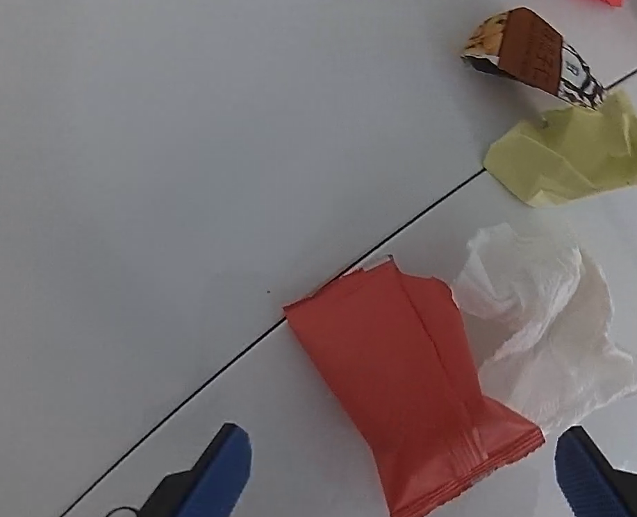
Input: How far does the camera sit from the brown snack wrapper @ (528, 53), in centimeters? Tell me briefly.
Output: Relative to the camera, the brown snack wrapper @ (528, 53) sits at a depth of 13.9 centimeters.
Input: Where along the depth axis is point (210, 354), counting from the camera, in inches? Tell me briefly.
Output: The z-distance from the camera to point (210, 354) is 5.3 inches.
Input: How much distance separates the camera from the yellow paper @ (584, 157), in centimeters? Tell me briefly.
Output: Looking through the camera, the yellow paper @ (584, 157) is about 12.3 centimeters away.
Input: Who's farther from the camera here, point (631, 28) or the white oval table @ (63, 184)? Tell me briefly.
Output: Looking at point (631, 28) and the white oval table @ (63, 184), the one further back is point (631, 28).
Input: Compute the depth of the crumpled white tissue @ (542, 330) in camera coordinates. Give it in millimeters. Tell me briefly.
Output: The distance between the lens and the crumpled white tissue @ (542, 330) is 123 millimeters.
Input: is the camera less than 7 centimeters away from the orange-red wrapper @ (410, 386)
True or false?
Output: false
